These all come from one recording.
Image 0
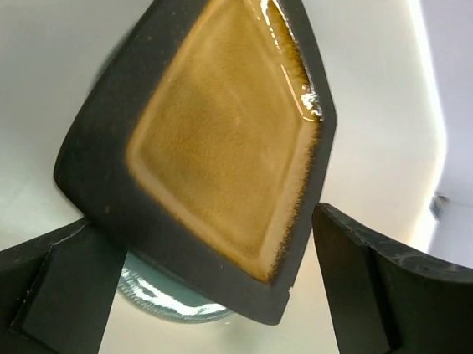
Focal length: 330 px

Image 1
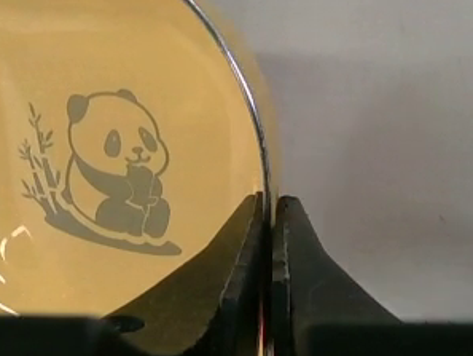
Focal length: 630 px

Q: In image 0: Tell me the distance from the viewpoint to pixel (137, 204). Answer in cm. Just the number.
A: 12.6
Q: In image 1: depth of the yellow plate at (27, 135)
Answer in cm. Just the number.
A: 19.7
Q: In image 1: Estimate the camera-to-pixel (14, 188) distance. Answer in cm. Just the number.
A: 20.5
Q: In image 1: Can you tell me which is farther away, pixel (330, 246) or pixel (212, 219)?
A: pixel (330, 246)
